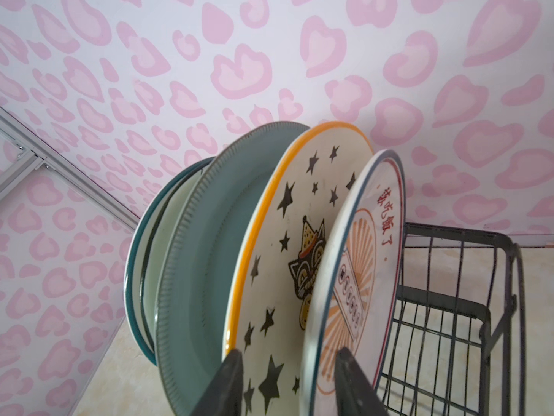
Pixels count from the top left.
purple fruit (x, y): Purple fruit not visible.
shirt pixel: No shirt visible.
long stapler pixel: Not in view.
TCP lateral offset to the white sunburst plate at (361,265): 2 in right.
teal-grey plate position in the image: (207,265)
star plate pixel: (293,241)
